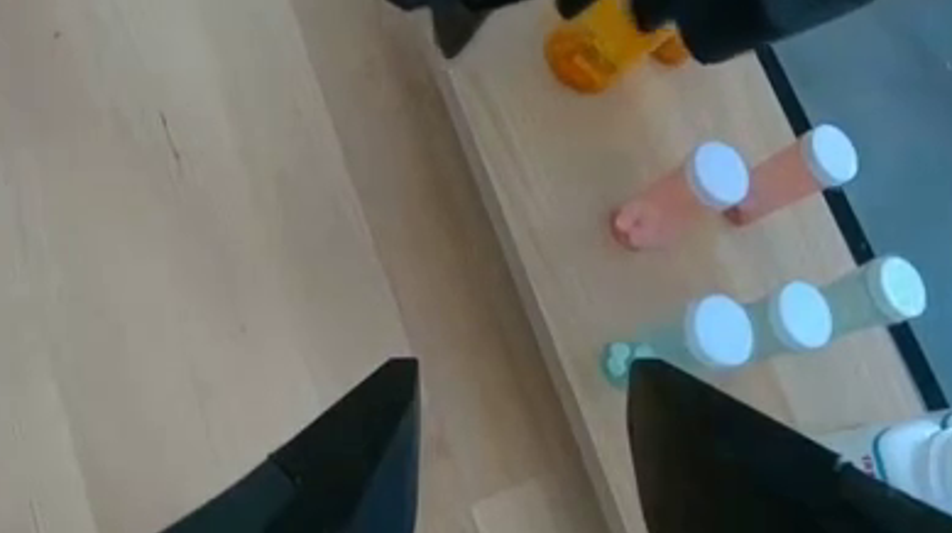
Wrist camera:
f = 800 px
does the tool need to go right to center on the small pink bottle @ (703, 187)
Write 1 for yes and 0 for no.
=> 1
How far past the fingertips, in the pointing direction, is the smooth white cap @ (720, 336), in centimeters? Reply in plain English.
=> 16.3 cm or so.
How far forward of the tool tip is the small pink bottle @ (703, 187), along the tool axis, in centimeters? Reply in plain English.
=> Roughly 20.5 cm.
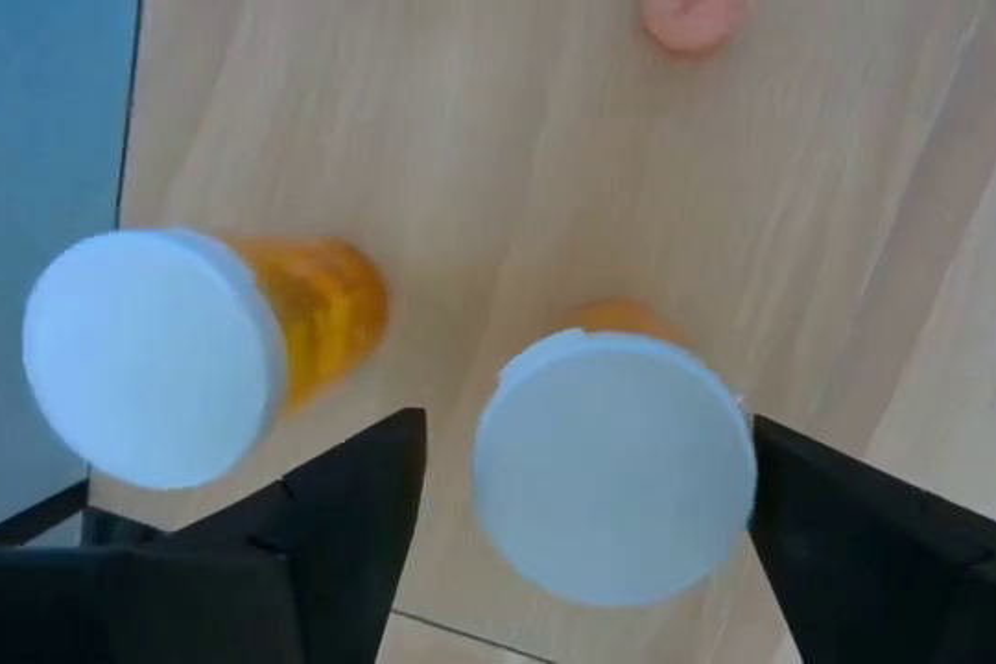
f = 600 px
does the tool need to go right to center on the white cap @ (150, 329)
Write 1 for yes and 0 for no.
=> 0
